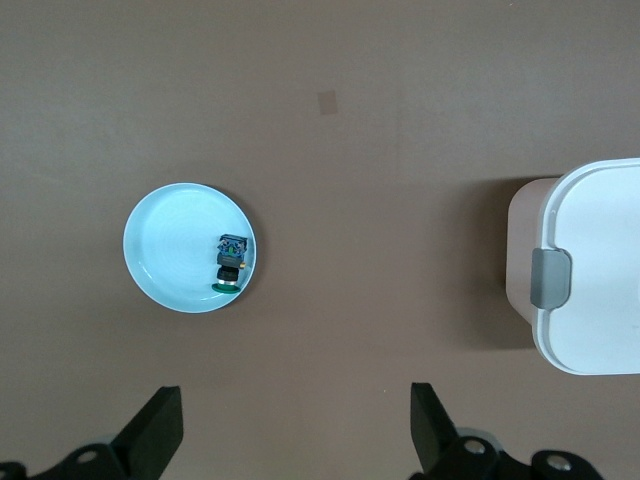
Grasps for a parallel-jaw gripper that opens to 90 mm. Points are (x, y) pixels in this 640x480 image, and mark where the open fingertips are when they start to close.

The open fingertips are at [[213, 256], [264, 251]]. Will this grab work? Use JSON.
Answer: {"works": true}

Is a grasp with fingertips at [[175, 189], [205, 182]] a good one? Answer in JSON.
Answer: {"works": false, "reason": "too_narrow"}

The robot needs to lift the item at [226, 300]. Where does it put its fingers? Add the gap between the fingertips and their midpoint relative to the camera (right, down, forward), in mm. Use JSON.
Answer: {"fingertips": [[210, 277], [231, 308]], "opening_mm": 54, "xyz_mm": [-148, 70, 558]}

